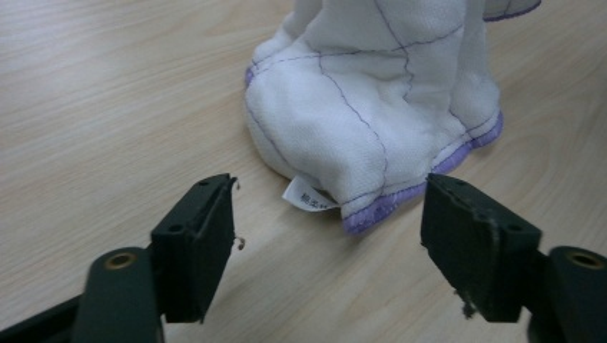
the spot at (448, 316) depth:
13cm
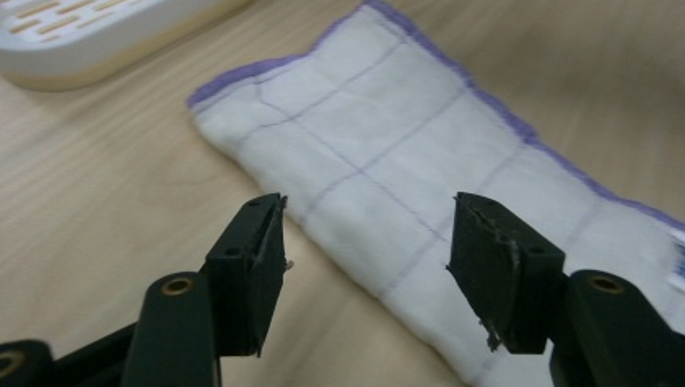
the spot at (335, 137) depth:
19cm
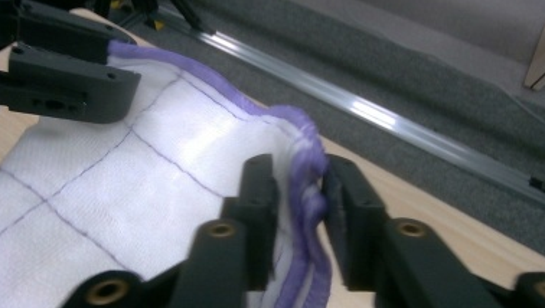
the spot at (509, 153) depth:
110cm
